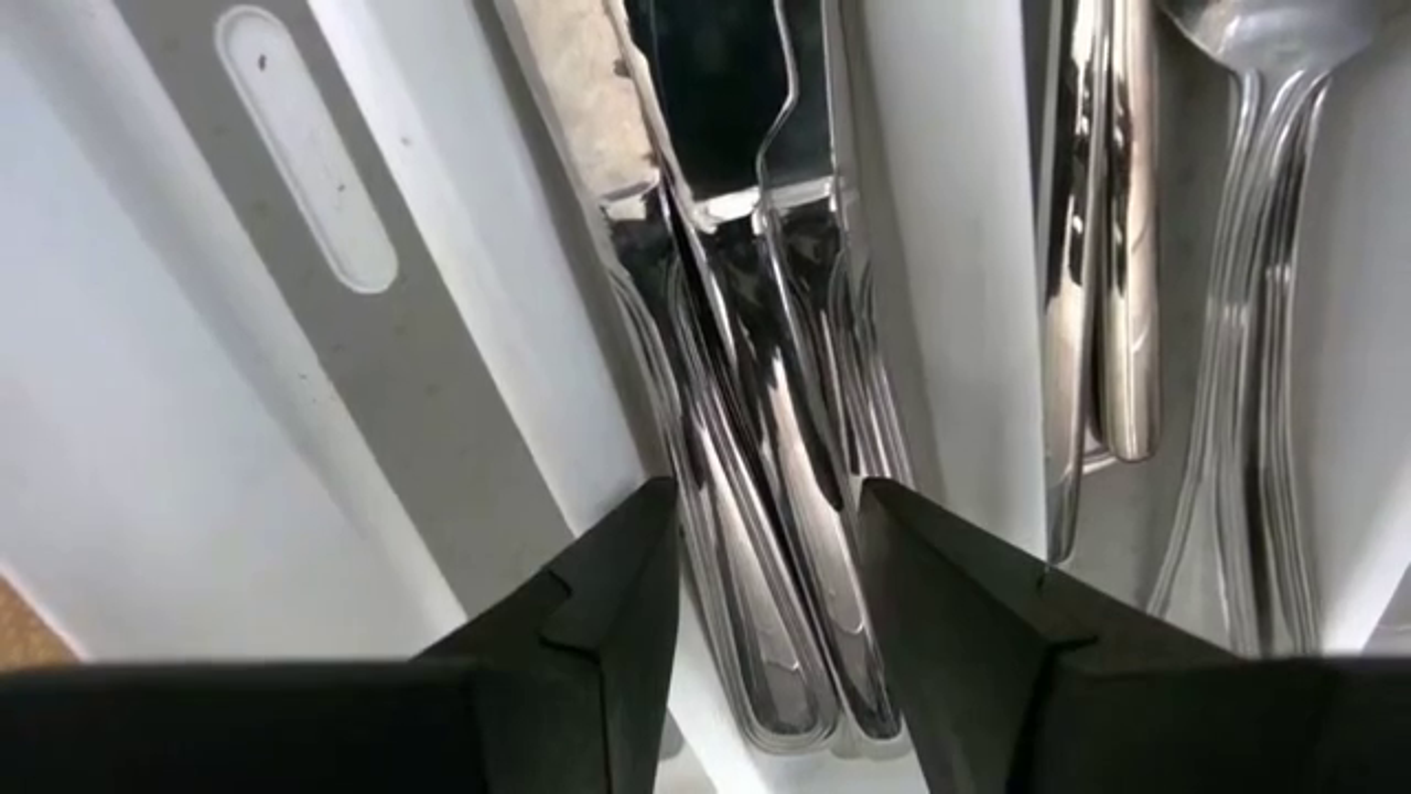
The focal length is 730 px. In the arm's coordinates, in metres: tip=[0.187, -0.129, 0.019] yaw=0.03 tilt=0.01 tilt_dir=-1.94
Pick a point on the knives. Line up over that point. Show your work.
Knives: at (759, 398)
Where the gripper would land: (767, 496)
Gap right in the picture ≈ -0.001 m
Gap up in the picture ≈ 0.017 m
Picture right, in the arm's axes = (cos(yaw), sin(yaw)) = (cos(0.03), sin(0.03)) = (1.000, 0.030)
Picture up, in the arm's axes = (-sin(yaw), cos(yaw)) = (-0.030, 1.000)
Move = gap right × picture right + gap up × picture up = -0.001 × (1.000, 0.030) + 0.017 × (-0.030, 1.000) = (-0.002, 0.017) m
Goal = tip + move = (0.187, -0.129) + (-0.002, 0.017) = (0.185, -0.112) m
Length of the move = √((-0.002)² + 0.017²) = 0.017 m
Lined up before moving (within 0.02 m)? 0.017 < 0.02, so yes
